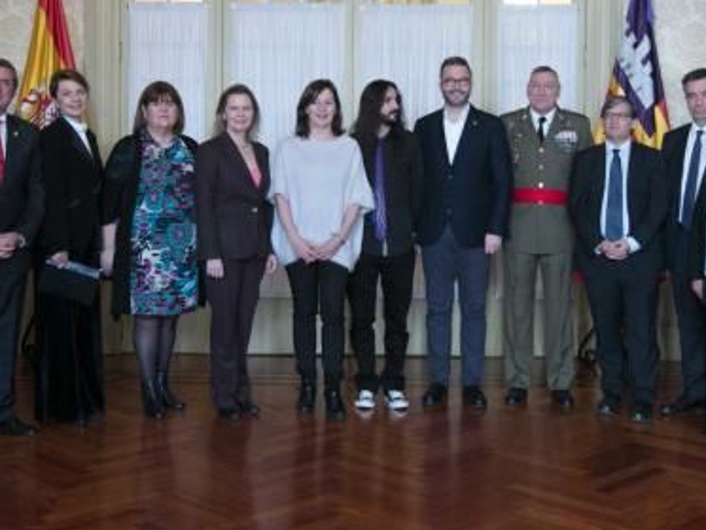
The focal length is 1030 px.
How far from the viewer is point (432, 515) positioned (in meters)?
3.70

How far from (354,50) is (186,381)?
247 centimetres

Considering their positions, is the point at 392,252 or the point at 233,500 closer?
the point at 233,500

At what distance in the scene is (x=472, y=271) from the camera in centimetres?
534

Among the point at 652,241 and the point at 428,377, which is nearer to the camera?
the point at 652,241

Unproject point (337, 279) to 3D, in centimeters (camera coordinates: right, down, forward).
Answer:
(-7, 7, 513)

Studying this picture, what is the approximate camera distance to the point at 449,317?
546 centimetres

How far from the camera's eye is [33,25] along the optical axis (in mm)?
6663

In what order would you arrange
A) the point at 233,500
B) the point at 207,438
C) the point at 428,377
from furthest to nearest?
the point at 428,377, the point at 207,438, the point at 233,500

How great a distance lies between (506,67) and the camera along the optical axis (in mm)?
6818

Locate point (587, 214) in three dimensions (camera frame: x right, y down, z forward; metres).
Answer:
(1.19, -0.26, 5.22)

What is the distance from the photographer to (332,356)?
17.0ft

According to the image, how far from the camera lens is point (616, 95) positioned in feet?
17.7

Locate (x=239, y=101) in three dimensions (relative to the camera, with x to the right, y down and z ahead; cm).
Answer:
(-55, -80, 495)

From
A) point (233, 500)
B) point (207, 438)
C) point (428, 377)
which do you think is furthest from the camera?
point (428, 377)

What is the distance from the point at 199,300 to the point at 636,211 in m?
2.23

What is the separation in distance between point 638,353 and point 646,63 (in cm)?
217

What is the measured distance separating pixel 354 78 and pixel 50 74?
197 centimetres

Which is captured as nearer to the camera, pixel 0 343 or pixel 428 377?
pixel 0 343

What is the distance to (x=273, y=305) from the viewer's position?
22.5 ft

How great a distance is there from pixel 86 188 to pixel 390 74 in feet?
8.48

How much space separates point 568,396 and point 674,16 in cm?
288

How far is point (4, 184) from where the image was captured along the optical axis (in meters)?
4.62
